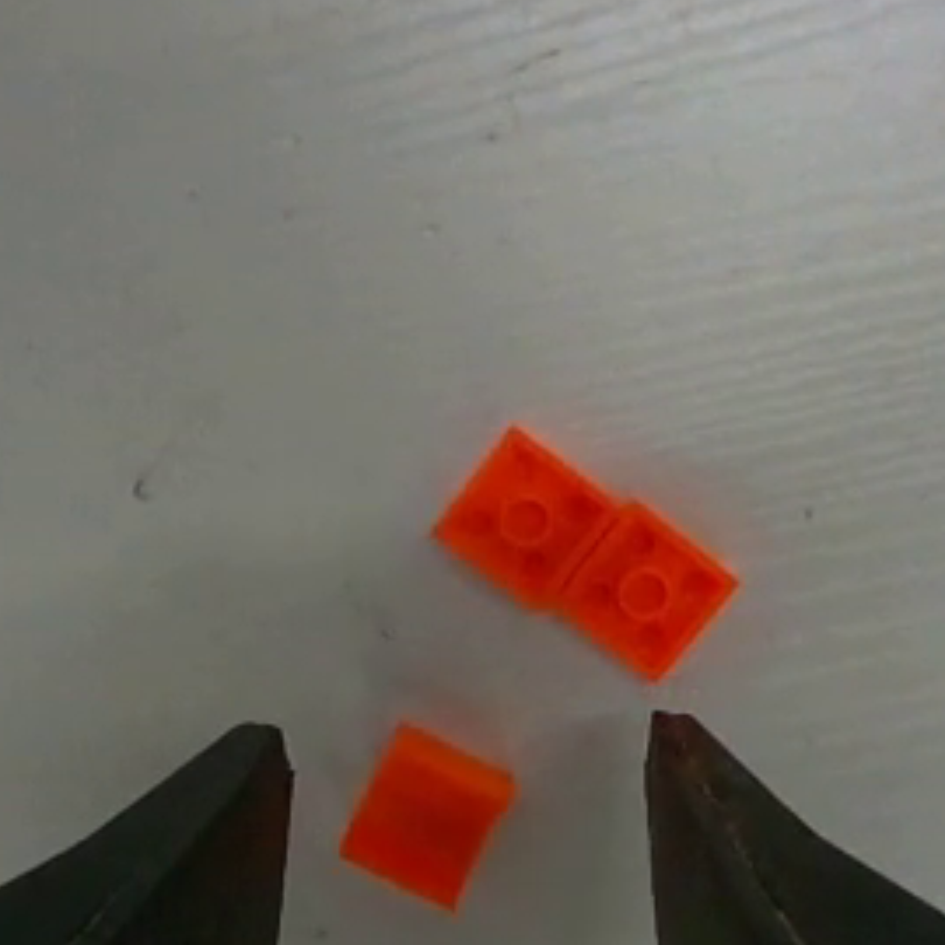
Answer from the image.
With the gripper fingers opening to 3.4 centimeters, is the small orange lego at column 526, row 516 too wide to fit between them? No.
Does the small orange-red lego at column 432, row 803 stay within the width that fits between gripper fingers opened to 4 centimeters? Yes.
To get the small orange lego at column 526, row 516 to the small orange-red lego at column 432, row 803, which way does it have to go in the frame: down or up? down
